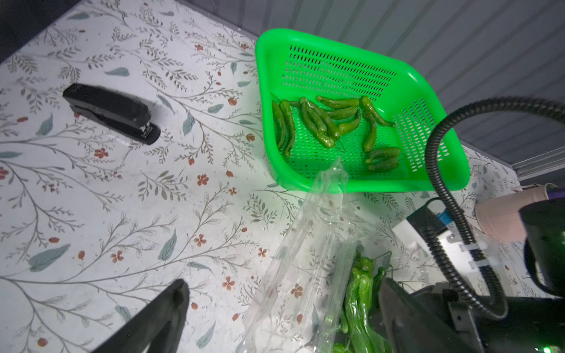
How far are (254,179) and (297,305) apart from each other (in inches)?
6.95

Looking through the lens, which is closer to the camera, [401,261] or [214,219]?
[214,219]

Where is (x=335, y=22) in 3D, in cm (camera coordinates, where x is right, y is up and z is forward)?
(11.5, 30.5, 41.9)

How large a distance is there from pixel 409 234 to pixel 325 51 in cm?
30.6

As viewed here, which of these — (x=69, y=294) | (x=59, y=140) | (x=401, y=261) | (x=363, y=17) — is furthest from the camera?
(x=363, y=17)

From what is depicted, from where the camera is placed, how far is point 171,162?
0.281 meters

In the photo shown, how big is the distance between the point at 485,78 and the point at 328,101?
0.375 m

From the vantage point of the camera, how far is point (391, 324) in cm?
8.5

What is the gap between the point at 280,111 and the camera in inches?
13.62

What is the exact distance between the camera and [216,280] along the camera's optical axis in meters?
0.245

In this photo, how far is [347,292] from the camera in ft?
0.868

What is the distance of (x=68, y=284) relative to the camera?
20.2 centimetres

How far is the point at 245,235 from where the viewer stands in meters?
0.276

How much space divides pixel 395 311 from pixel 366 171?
13.22 inches

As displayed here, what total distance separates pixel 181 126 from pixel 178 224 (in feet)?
0.466

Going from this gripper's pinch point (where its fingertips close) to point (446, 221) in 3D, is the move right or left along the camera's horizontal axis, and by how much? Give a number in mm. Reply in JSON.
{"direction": "right", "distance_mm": 173}

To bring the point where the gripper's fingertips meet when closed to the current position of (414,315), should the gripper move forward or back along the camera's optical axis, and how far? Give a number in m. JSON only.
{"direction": "back", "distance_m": 0.025}

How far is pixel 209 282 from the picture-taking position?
0.242m

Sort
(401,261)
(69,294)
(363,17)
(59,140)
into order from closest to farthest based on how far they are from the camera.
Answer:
(69,294) < (59,140) < (401,261) < (363,17)

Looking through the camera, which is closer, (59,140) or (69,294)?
(69,294)

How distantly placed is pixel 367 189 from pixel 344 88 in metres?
0.257

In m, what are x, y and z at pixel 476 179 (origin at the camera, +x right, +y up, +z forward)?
(0.510, -0.007, 0.516)

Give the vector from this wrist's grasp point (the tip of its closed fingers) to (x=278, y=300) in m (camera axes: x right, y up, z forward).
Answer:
(-0.005, -0.102, 0.163)

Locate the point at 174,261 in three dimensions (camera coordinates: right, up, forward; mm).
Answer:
(-130, -96, 239)

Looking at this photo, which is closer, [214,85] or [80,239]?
[80,239]

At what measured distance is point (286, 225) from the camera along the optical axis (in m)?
0.301

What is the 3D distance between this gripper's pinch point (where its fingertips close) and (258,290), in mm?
186
